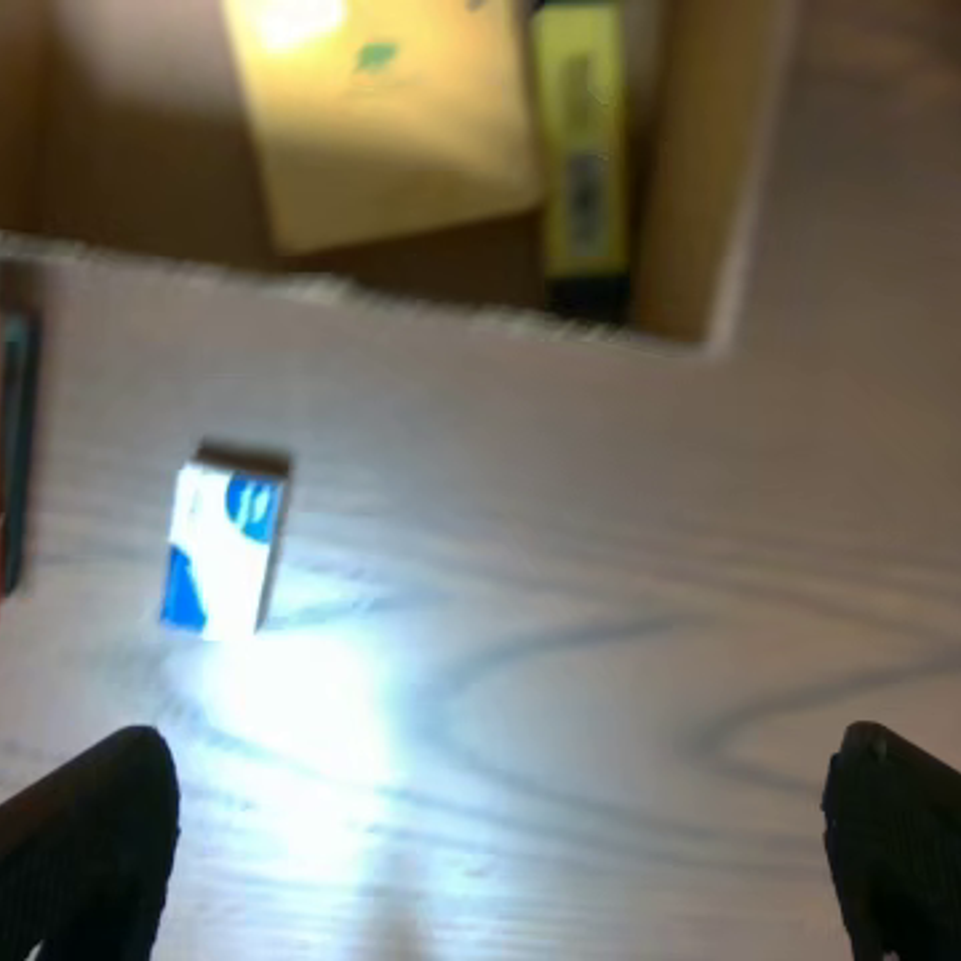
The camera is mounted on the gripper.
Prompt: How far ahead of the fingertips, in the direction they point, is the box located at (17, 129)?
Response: I'd say 0.189 meters.

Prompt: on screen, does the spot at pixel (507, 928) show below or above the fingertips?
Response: In the picture, the spot at pixel (507, 928) is below the fingertips.

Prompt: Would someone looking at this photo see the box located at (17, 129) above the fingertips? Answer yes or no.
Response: Yes.

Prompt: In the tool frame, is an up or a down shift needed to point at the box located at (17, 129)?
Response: The gripper should go up.

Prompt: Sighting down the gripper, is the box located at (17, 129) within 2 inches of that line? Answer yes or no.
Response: no

